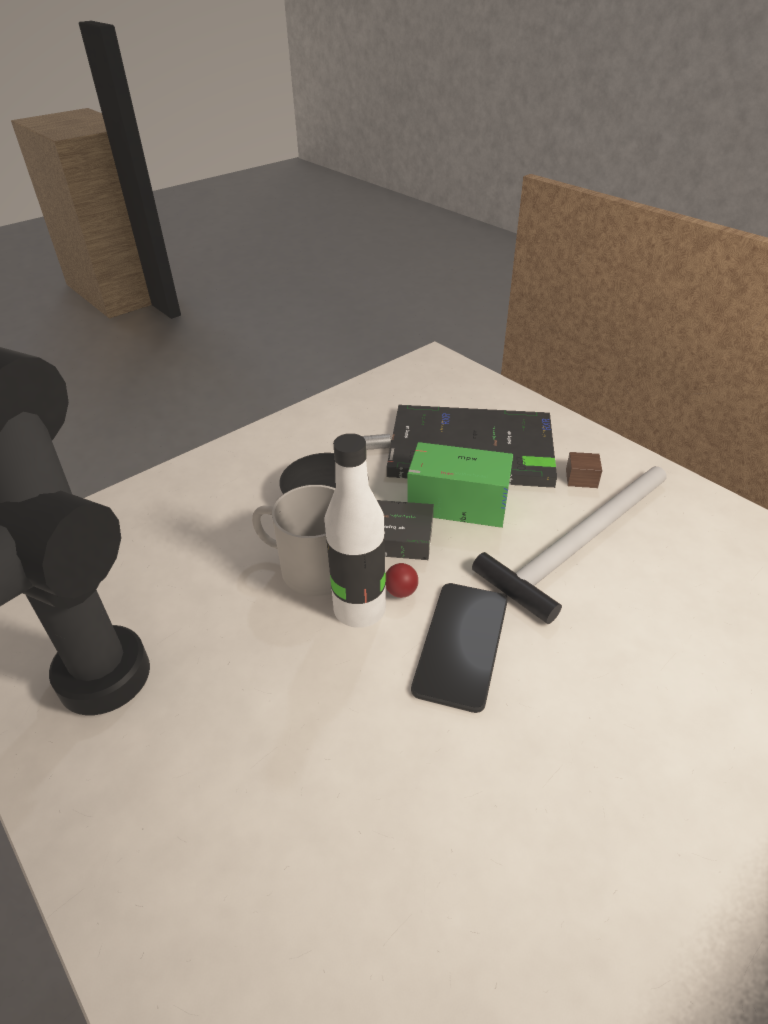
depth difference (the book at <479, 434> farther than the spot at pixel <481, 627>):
25.3 centimetres
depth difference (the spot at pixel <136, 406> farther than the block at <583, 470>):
177.4 centimetres
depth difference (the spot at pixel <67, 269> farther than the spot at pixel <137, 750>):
278.8 centimetres
